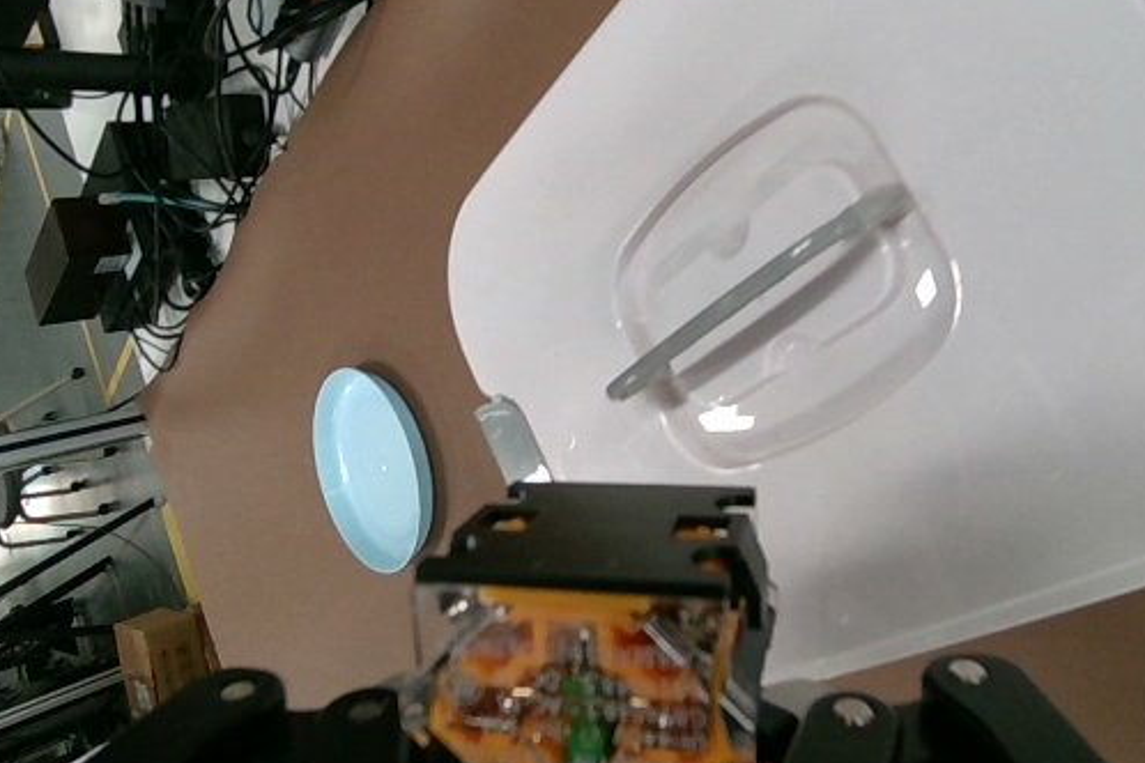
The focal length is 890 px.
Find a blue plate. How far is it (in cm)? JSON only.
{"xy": [373, 463], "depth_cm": 78.8}
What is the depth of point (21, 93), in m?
0.894
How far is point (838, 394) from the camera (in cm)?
27.7
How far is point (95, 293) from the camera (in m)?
1.118
